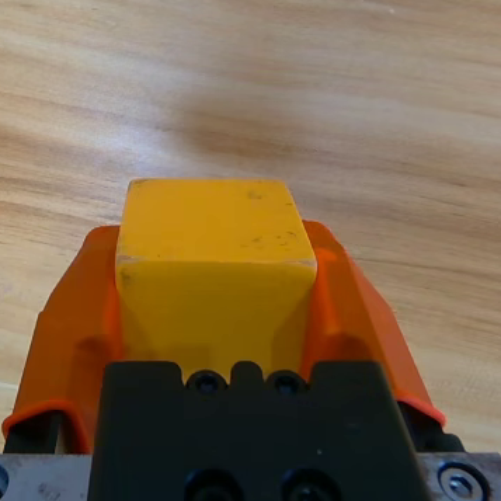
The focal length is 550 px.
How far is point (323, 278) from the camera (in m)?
0.12
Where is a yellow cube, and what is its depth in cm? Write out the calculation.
Pixel: (216, 268)
Opposite edges: (117, 279), (313, 279)
Size in pixels = 313 − 117 = 196 px
Real size ≈ 4.1 cm
Distance from the camera = focal length × real size / size in pixels = 550 × 4.1 / 196 = 11.5 cm
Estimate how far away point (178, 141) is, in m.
0.22
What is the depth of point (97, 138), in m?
0.22
